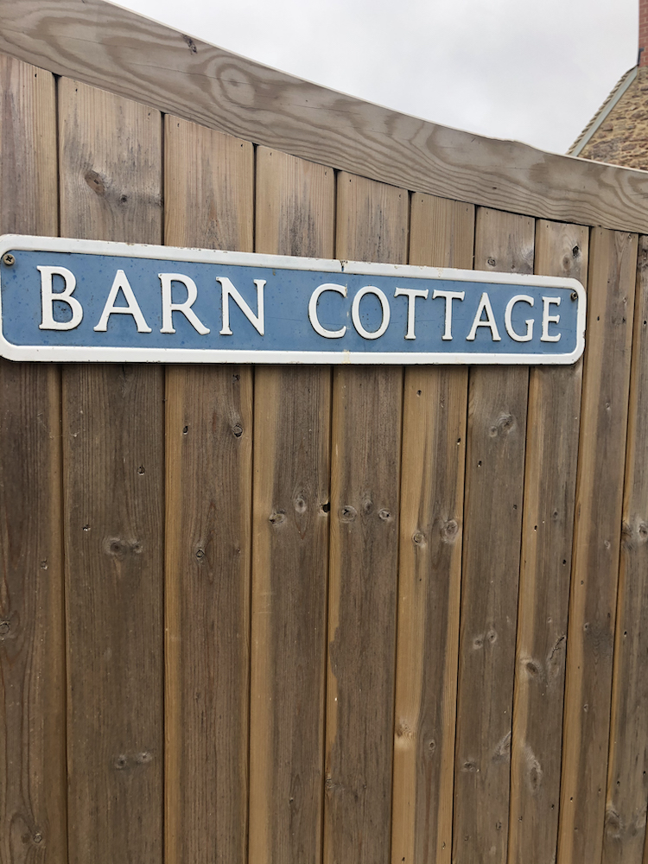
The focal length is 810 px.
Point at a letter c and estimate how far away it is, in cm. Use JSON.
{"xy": [314, 310], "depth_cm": 109.7}
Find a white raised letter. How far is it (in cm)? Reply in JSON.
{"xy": [58, 295], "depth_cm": 96.9}
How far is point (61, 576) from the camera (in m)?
1.027
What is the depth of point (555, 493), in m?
1.340
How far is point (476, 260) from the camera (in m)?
1.224
